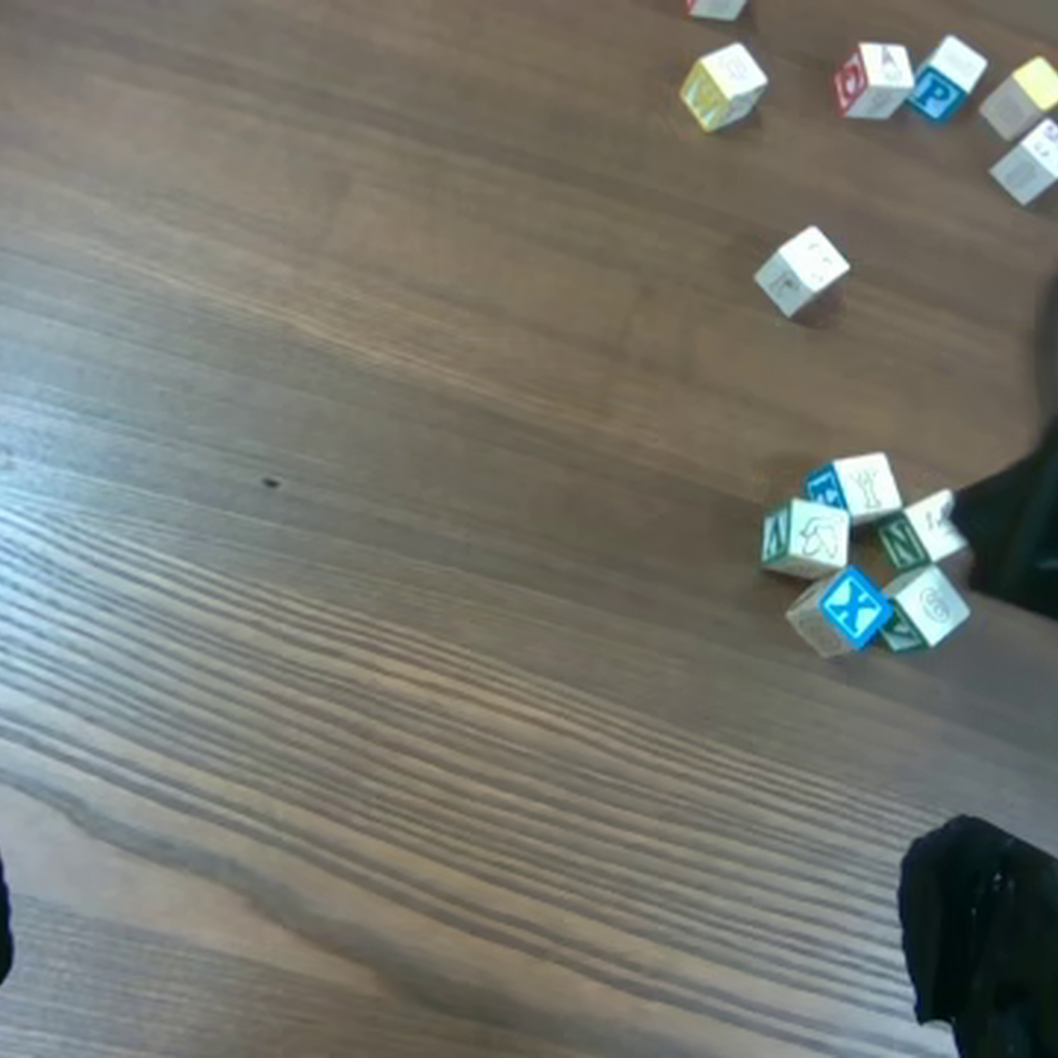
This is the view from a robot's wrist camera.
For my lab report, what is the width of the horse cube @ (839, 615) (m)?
Roughly 0.040 metres.
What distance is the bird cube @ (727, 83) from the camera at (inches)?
Roughly 20.5 inches.
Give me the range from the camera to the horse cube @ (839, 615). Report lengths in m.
Roughly 0.445 metres.
